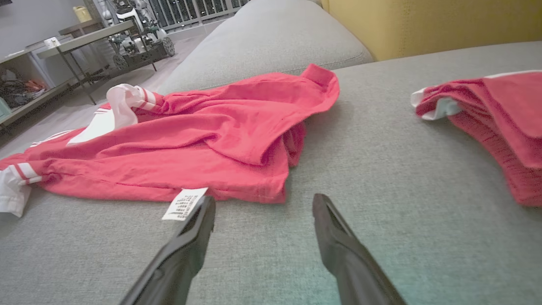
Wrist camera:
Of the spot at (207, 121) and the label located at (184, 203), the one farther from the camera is the spot at (207, 121).
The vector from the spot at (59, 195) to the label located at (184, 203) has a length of 175 mm.
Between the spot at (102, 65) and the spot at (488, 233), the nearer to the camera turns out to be the spot at (488, 233).
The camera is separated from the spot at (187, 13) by 3350 mm.
